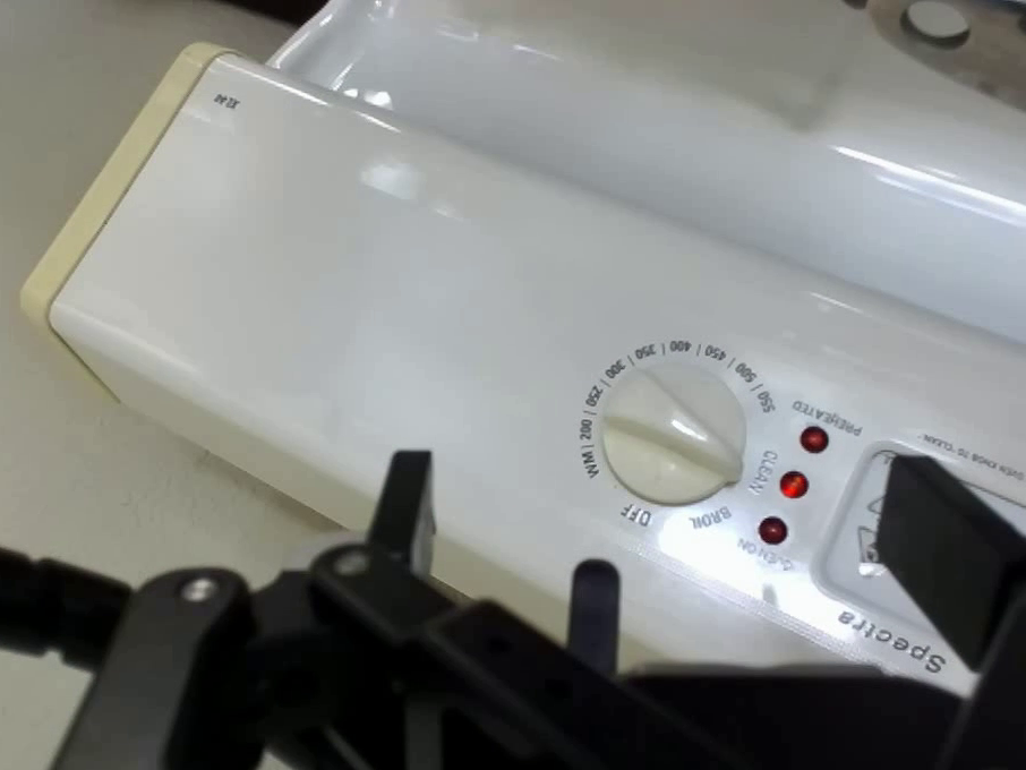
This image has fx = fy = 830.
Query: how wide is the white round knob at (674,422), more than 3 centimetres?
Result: yes
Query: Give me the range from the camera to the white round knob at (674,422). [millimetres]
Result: 294
